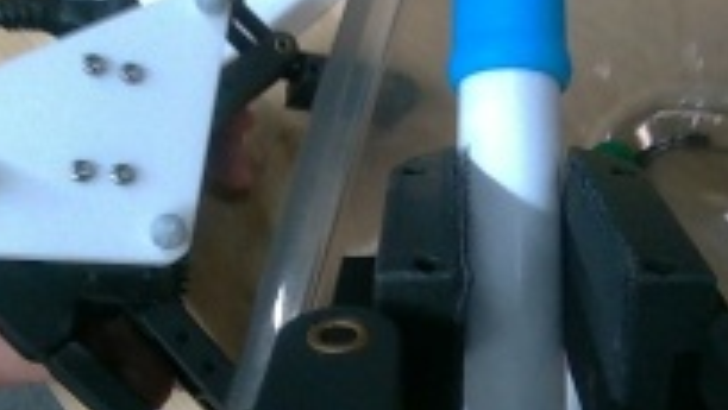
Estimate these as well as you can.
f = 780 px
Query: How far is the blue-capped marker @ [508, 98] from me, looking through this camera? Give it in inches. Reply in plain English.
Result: I'd say 3.8 in.
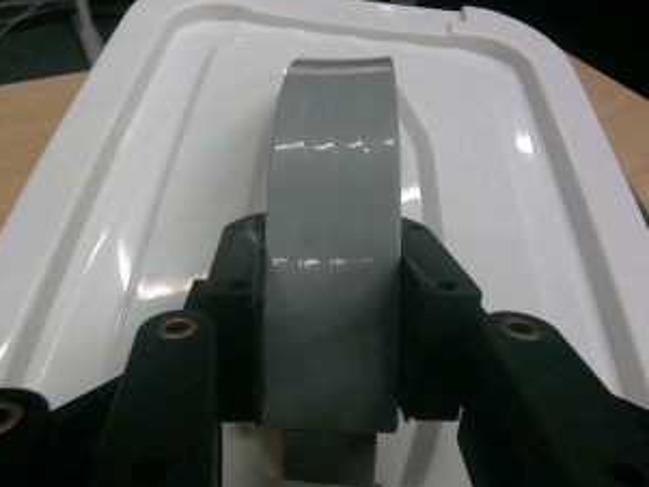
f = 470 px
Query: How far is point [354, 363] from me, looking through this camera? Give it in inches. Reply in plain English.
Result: I'd say 3.3 in.
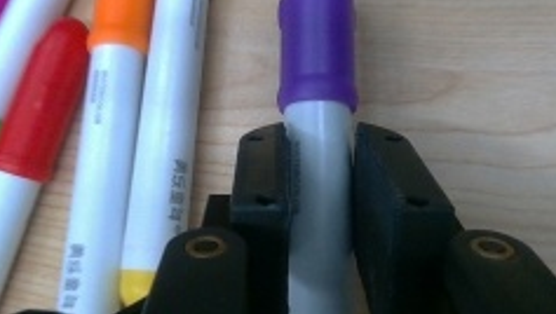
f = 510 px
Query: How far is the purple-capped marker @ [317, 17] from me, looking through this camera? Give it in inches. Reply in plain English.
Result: I'd say 3.9 in.
